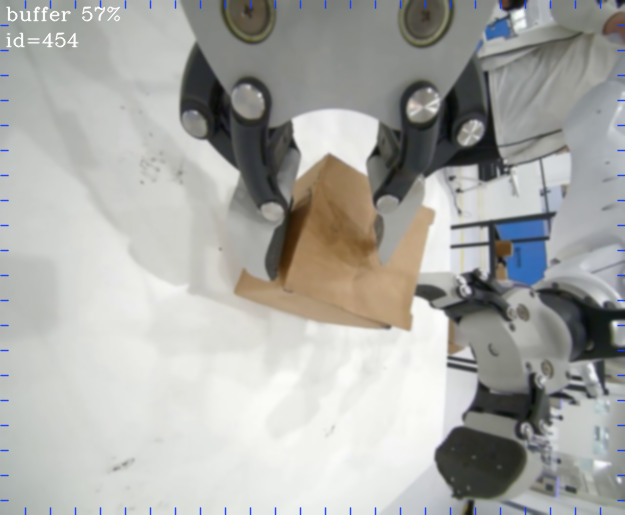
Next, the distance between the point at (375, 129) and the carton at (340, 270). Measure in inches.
11.8
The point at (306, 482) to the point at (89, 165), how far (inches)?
11.3
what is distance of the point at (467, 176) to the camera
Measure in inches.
97.2
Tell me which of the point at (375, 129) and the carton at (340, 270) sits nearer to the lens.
carton at (340, 270)
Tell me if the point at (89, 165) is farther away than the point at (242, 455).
no
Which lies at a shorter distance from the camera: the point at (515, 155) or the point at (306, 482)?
point at (306, 482)
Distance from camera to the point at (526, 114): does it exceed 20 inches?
yes
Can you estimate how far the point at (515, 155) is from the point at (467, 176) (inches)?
70.6
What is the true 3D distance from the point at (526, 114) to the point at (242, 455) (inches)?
47.0
